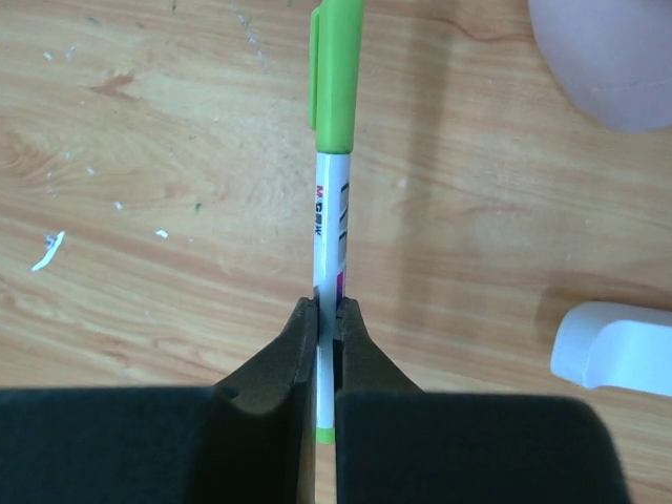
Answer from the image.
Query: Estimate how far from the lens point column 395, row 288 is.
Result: 0.206 metres
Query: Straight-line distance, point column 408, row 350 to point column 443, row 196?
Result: 0.075 metres
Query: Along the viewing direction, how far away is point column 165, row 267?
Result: 0.231 metres
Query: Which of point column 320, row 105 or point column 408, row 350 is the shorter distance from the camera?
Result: Point column 320, row 105
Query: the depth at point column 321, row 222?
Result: 0.134 metres
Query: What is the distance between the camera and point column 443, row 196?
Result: 0.189 metres
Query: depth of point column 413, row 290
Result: 0.204 metres
